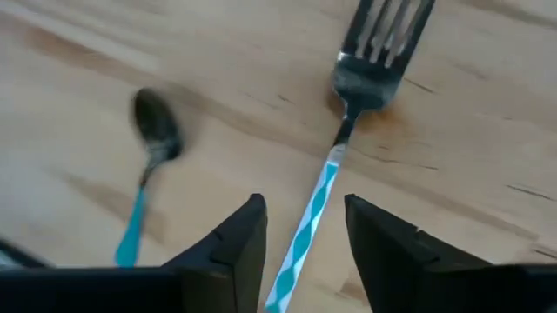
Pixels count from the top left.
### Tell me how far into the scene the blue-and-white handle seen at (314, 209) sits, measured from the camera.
161 millimetres

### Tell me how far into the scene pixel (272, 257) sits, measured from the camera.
188 millimetres

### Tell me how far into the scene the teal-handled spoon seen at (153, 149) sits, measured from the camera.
172 millimetres

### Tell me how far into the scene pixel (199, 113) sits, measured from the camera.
161 millimetres

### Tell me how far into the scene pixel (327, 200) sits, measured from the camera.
158 millimetres

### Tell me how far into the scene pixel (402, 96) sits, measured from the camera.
126 millimetres

